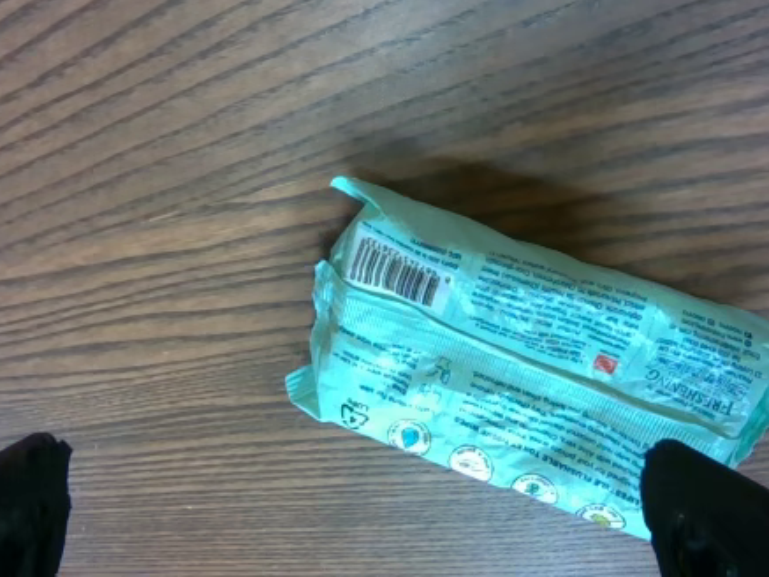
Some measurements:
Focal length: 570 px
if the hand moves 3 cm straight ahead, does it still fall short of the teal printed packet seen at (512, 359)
yes
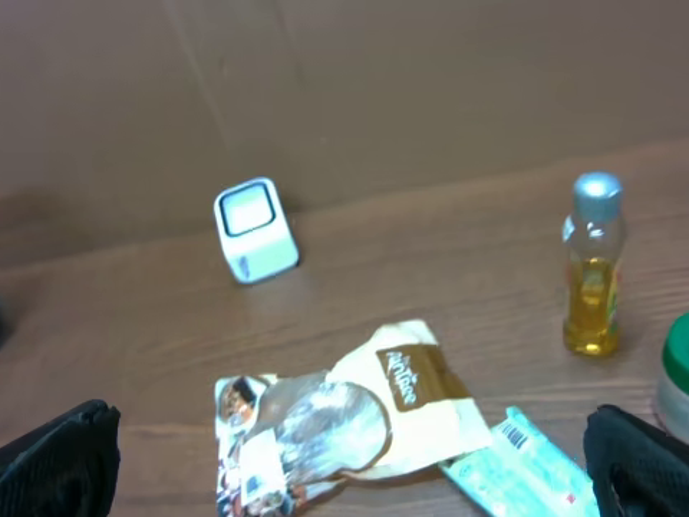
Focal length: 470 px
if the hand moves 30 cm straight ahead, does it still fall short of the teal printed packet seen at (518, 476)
no
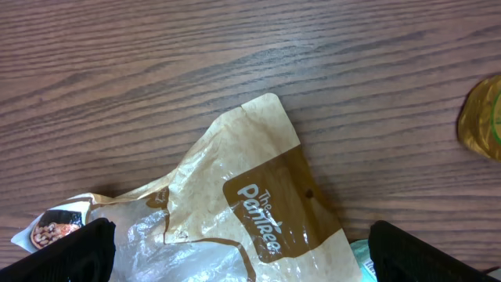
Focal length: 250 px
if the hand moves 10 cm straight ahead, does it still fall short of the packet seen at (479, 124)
no
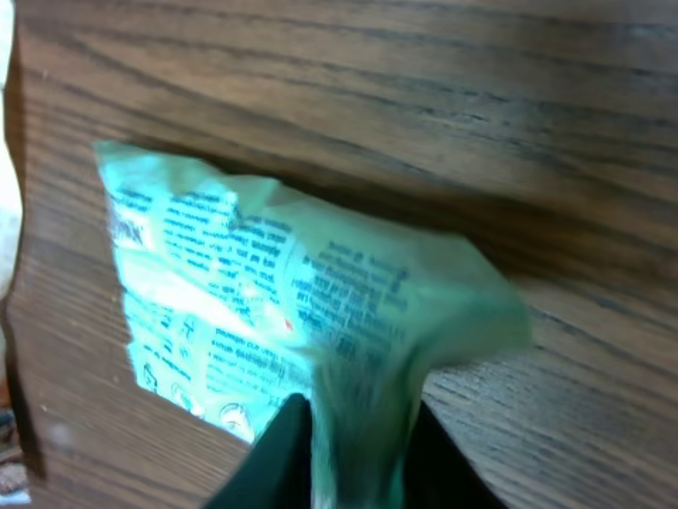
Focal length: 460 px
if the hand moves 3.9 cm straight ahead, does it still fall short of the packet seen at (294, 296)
no
